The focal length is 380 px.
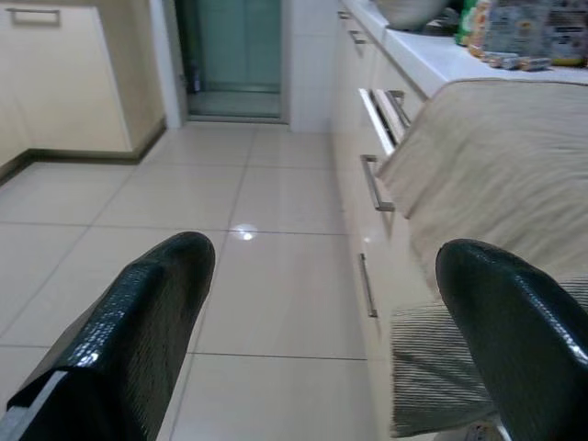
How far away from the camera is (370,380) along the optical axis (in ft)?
2.785

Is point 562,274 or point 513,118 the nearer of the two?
point 562,274

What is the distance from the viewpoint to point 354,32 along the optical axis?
1.100 m

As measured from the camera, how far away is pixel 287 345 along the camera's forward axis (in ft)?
2.971

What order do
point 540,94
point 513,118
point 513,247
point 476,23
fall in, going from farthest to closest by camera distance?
1. point 476,23
2. point 540,94
3. point 513,118
4. point 513,247

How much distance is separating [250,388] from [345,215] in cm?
64.6

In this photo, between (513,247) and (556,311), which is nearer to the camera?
(556,311)

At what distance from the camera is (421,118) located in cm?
44.8

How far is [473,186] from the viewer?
1.038 feet

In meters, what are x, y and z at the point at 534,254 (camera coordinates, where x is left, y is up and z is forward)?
(-0.152, -0.022, 0.235)

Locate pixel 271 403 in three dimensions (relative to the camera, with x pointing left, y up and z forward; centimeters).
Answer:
(5.7, -41.4, 82.6)

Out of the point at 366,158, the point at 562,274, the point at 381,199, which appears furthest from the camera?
the point at 366,158

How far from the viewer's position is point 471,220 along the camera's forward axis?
0.997 ft

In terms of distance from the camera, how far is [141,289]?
0.068 meters

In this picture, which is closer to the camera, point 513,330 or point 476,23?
point 513,330

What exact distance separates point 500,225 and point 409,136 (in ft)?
0.730

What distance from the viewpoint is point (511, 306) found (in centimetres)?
7.3

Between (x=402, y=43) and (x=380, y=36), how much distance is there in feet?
0.567

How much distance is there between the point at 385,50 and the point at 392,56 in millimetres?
80

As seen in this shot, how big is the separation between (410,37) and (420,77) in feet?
0.697

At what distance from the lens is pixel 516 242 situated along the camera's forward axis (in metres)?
0.251

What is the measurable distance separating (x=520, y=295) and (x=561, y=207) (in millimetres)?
204

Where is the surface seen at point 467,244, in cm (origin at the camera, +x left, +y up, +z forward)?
(-4.2, -0.6, 9.2)
